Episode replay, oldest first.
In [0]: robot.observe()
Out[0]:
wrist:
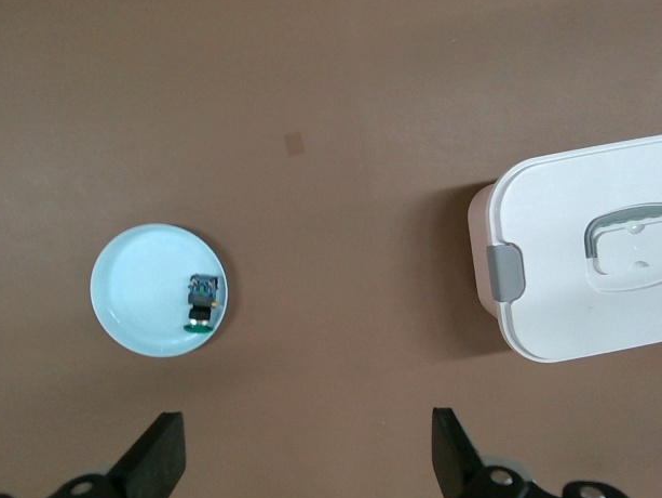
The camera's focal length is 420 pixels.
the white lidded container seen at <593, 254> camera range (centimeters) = 46.8
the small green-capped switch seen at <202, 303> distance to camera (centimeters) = 57.1
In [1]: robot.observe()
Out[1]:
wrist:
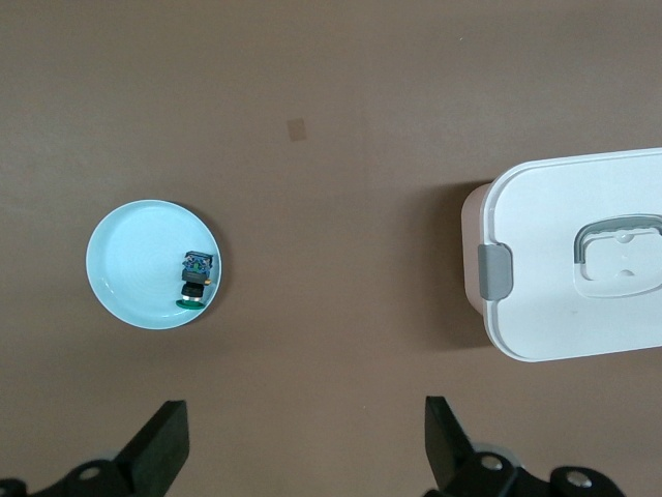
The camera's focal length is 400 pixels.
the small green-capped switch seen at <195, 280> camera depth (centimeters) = 55.6
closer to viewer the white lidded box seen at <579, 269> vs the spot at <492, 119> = white lidded box seen at <579, 269>
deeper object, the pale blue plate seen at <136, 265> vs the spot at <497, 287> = pale blue plate seen at <136, 265>
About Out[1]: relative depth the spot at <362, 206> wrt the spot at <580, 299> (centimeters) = 11.8
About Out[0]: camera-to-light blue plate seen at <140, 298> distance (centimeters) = 59.3
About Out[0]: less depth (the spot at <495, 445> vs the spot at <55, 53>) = spot at <55, 53>
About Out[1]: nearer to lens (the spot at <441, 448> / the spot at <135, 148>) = spot at <441, 448>
